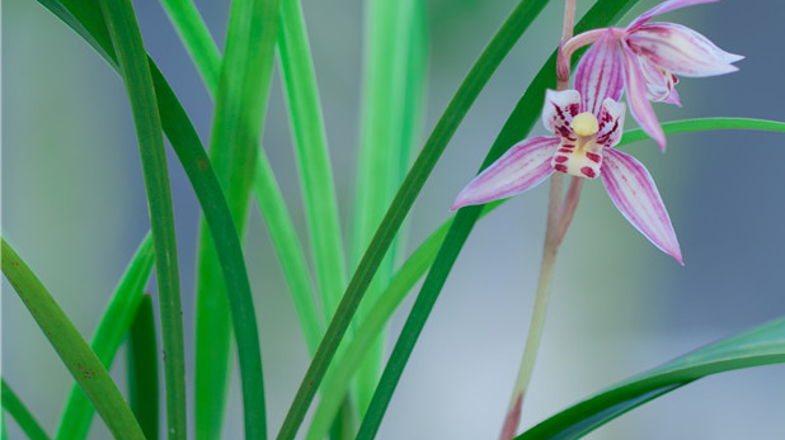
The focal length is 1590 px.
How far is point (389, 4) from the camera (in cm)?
42.7
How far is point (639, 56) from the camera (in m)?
0.324
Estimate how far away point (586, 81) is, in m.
0.330
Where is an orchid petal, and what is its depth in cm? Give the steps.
Location: (681, 50)
Edge pixels: (625, 33), (733, 65)
Span in pixels = √((733 − 625)² + (65 − 33)²) = 113 px
True span ≈ 2.3 cm
Depth = focal length × true span / span in pixels = 1590 × 2.3 / 113 = 32.4 cm
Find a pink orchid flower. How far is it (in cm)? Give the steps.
Location: (582, 152)
Edge pixels: (530, 136), (666, 209)
Span in pixels = √((666 − 530)² + (209 − 136)²) = 154 px
True span ≈ 3.2 cm
Depth = focal length × true span / span in pixels = 1590 × 3.2 / 154 = 33.0 cm
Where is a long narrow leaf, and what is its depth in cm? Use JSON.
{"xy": [240, 102], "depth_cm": 36.0}
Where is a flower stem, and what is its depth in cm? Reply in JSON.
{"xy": [554, 233], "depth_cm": 35.6}
